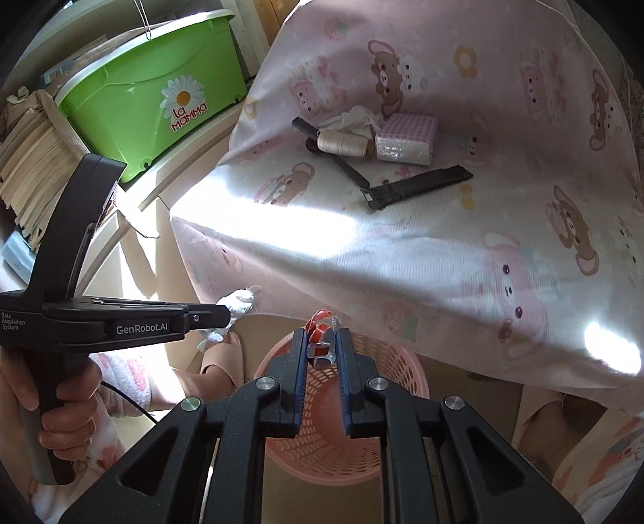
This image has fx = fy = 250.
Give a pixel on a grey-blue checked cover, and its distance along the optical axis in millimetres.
I can't answer that: there isn't a grey-blue checked cover in the photo.

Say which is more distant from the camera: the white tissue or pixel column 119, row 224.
pixel column 119, row 224

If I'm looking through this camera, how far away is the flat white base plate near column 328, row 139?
I'd need a view that shows the flat white base plate, and this one doesn't.

